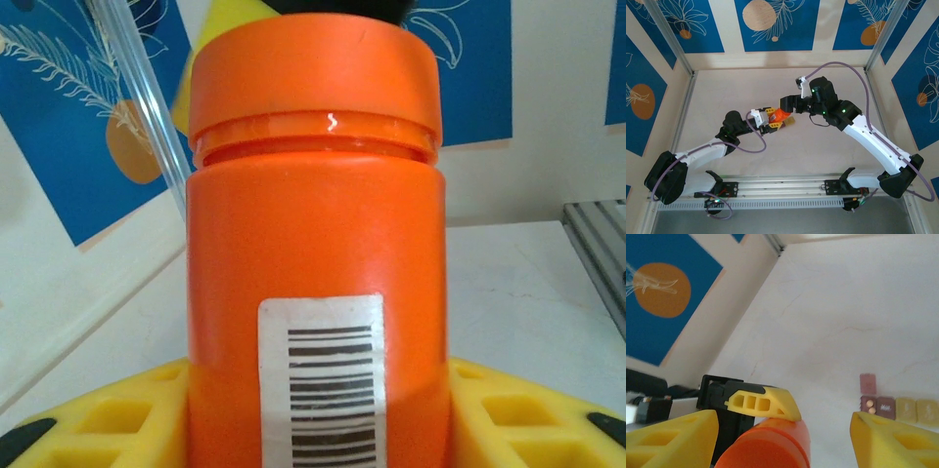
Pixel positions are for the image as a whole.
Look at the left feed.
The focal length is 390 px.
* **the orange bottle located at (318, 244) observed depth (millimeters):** 56
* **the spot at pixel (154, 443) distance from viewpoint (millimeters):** 56
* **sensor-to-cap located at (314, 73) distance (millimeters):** 57
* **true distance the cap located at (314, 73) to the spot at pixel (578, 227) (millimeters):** 645
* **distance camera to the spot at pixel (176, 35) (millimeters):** 700
